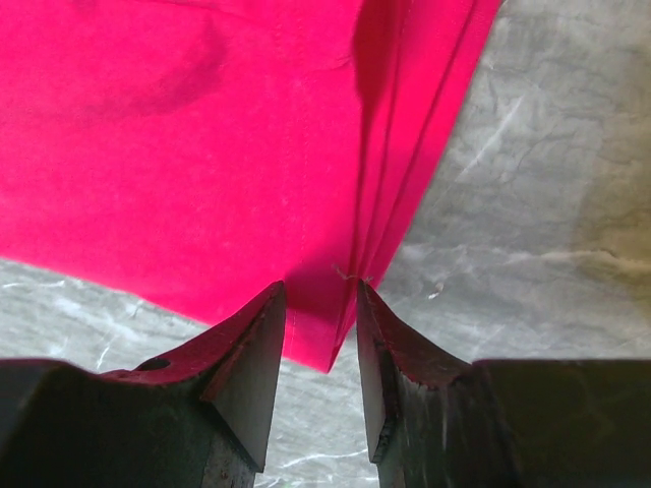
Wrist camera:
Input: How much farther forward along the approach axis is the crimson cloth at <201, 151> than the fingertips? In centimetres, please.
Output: 2.8 centimetres
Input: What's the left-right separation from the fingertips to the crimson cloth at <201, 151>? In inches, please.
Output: 1.5 inches to the left
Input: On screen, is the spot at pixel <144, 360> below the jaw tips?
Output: yes
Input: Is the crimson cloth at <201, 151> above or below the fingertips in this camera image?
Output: above
